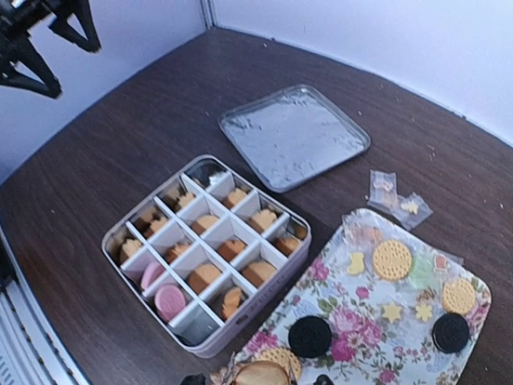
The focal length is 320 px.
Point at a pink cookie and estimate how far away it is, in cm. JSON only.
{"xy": [153, 269], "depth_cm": 33.1}
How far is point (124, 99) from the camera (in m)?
0.599
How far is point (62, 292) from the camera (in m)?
0.377
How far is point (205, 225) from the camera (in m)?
0.382
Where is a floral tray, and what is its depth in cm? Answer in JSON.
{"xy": [385, 365], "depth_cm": 29.1}
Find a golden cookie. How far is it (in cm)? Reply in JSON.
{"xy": [391, 258], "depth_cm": 33.7}
